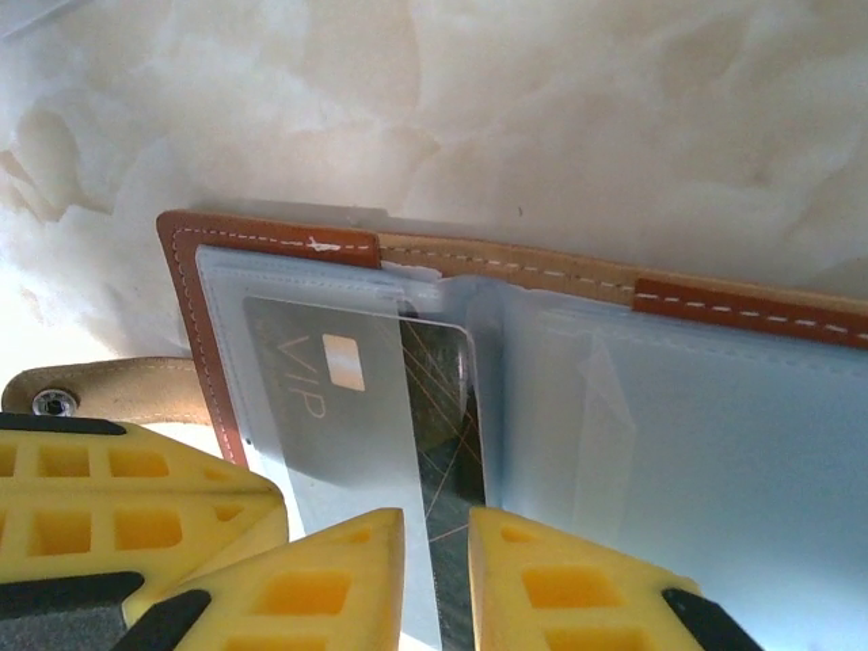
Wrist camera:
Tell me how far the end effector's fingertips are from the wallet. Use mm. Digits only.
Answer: 44
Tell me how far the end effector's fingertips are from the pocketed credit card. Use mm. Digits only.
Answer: 39
